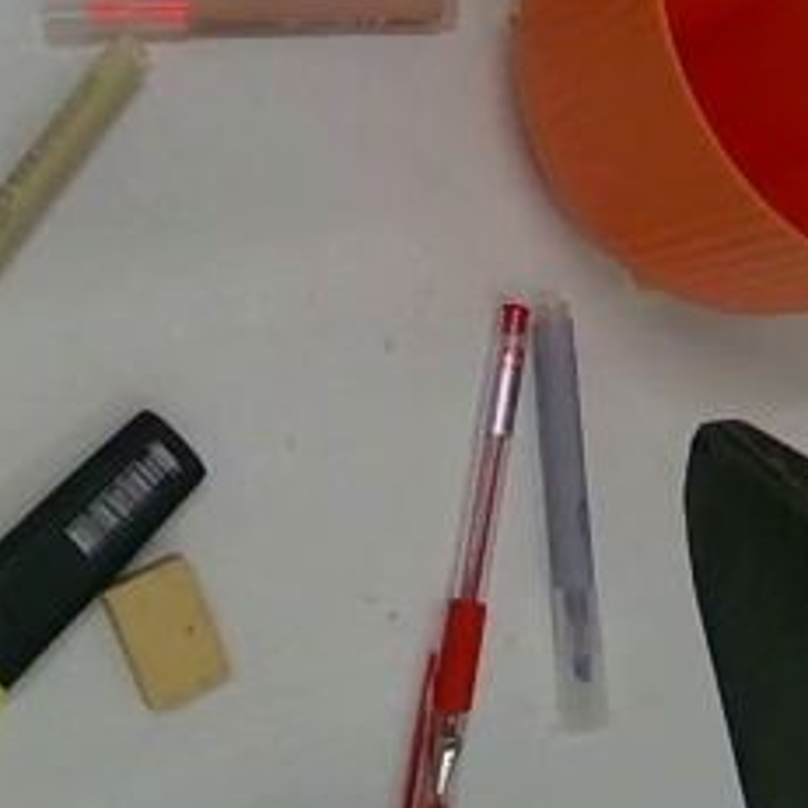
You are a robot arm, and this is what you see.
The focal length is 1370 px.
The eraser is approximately 2.3 centimeters in width.
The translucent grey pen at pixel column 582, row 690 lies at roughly 38.3 centimeters from the camera.
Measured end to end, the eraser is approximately 3.4 centimeters.
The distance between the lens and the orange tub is 35.9 centimeters.
